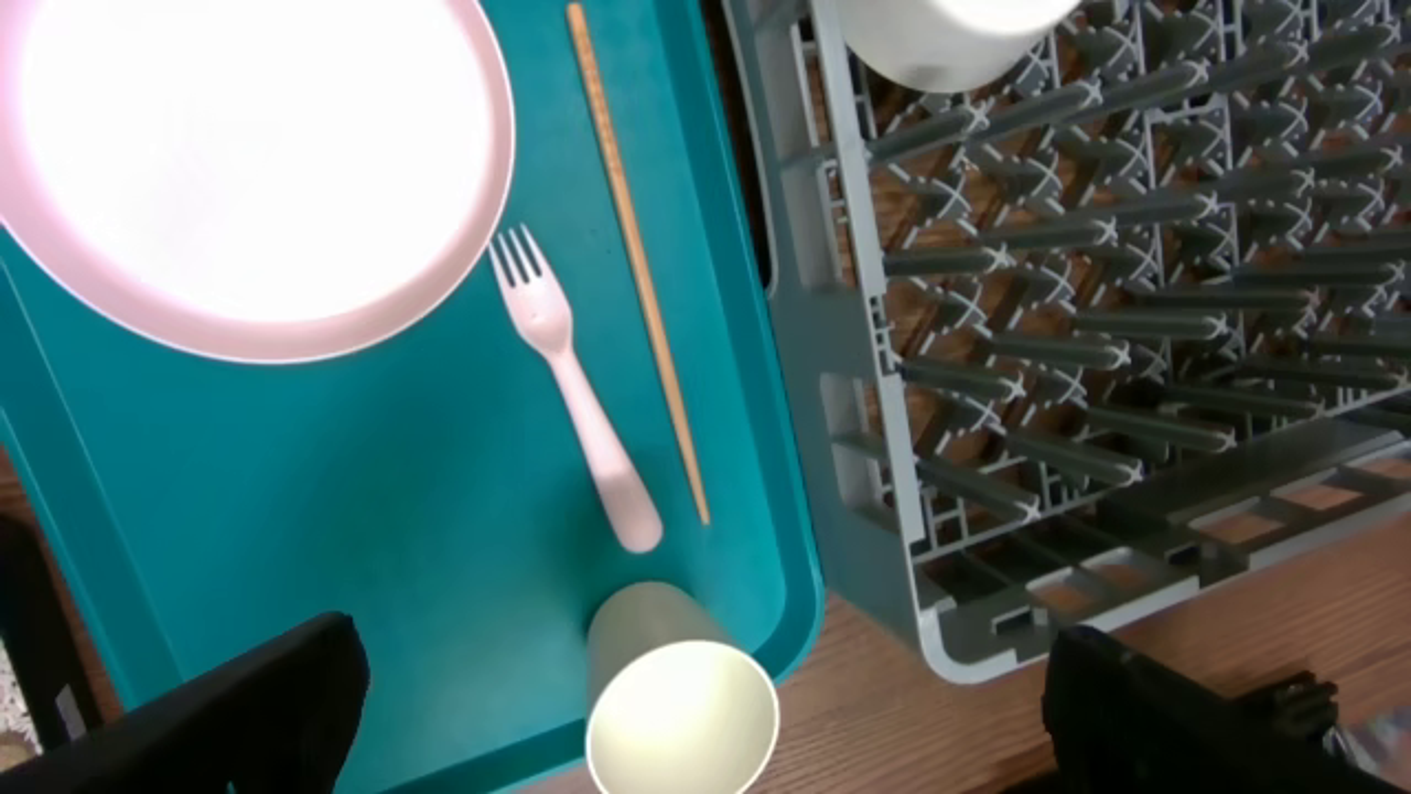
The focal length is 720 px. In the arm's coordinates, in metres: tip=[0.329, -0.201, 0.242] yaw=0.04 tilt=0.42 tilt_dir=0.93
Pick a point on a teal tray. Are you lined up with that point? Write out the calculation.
Teal tray: pixel (331, 508)
Going straight down, the gripper lands at: (563, 405)
Gap right in the picture ≈ -0.100 m
Gap up in the picture ≈ -0.043 m
Picture right, in the arm's axes = (cos(yaw), sin(yaw)) = (cos(0.04), sin(0.04)) = (0.999, 0.040)
Picture up, in the arm's axes = (-sin(yaw), cos(yaw)) = (-0.040, 0.999)
Move = gap right × picture right + gap up × picture up = -0.100 × (0.999, 0.040) + (-0.043) × (-0.040, 0.999) = (-0.098, -0.047) m
Goal = tip + move = (0.329, -0.201) + (-0.098, -0.047) = (0.231, -0.248) m
Length of the move = √((-0.098)² + (-0.047)²) = 0.109 m
Lined up (within 0.02 m)? 0.109 ≥ 0.02, so no
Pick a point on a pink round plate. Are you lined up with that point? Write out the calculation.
Pink round plate: pixel (243, 179)
Going straight down, the gripper lands at: (563, 405)
Gap right in the picture ≈ -0.122 m
Gap up in the picture ≈ 0.092 m
Picture right, in the arm's axes = (cos(yaw), sin(yaw)) = (cos(0.04), sin(0.04)) = (0.999, 0.040)
Picture up, in the arm's axes = (-sin(yaw), cos(yaw)) = (-0.040, 0.999)
Move = gap right × picture right + gap up × picture up = -0.122 × (0.999, 0.040) + 0.092 × (-0.040, 0.999) = (-0.126, 0.087) m
Goal = tip + move = (0.329, -0.201) + (-0.126, 0.087) = (0.203, -0.114) m
Length of the move = √((-0.126)² + 0.087²) = 0.153 m
Lined up (within 0.02 m)? 0.153 ≥ 0.02, so no
